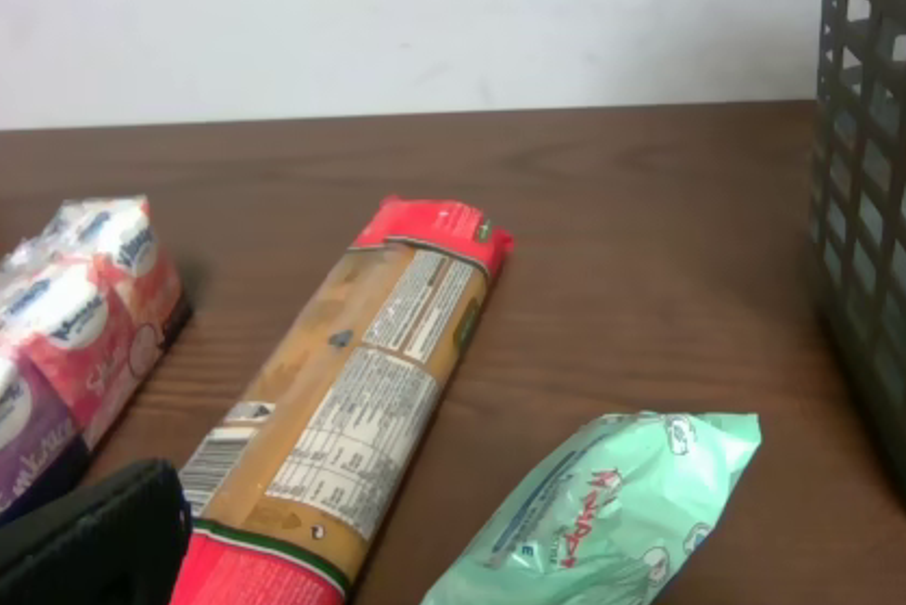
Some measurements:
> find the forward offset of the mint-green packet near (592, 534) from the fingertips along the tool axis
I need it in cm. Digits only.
8.9
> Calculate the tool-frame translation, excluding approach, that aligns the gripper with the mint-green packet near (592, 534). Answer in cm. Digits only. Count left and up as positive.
[-2.3, -10.5]
